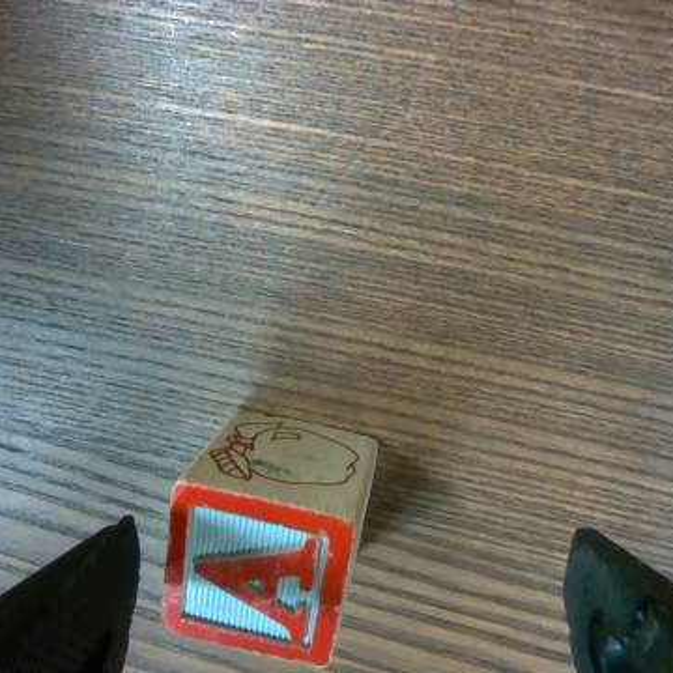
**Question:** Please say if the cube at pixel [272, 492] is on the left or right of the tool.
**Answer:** left

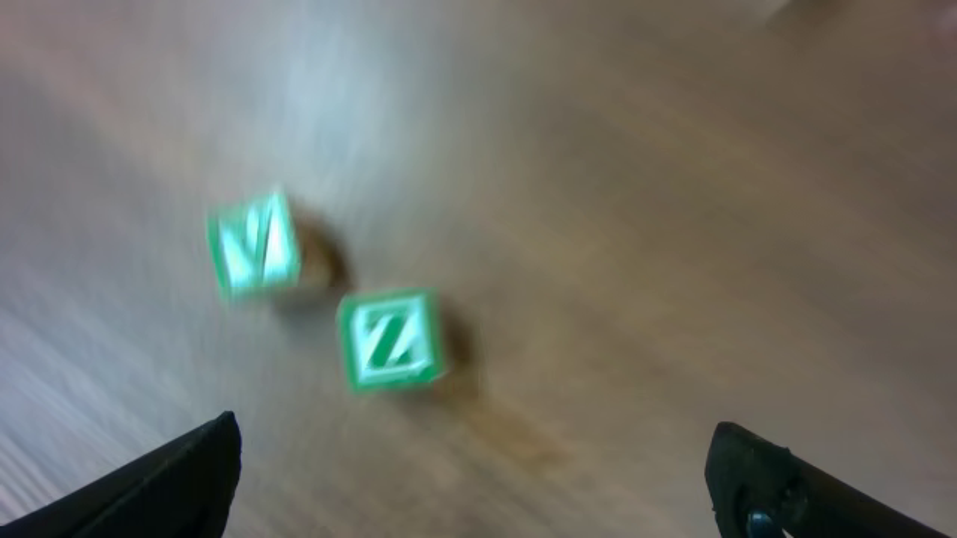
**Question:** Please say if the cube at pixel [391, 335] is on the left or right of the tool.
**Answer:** left

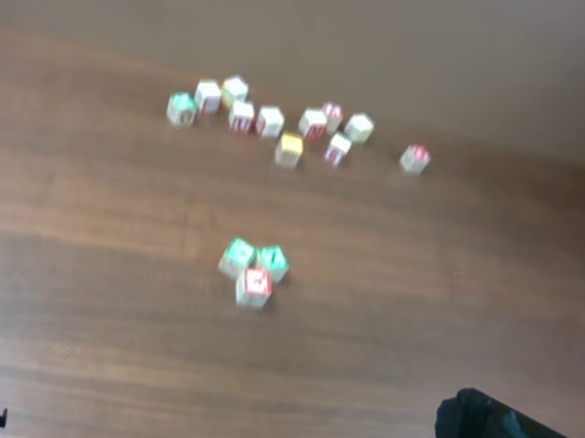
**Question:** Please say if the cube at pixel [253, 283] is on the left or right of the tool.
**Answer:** right

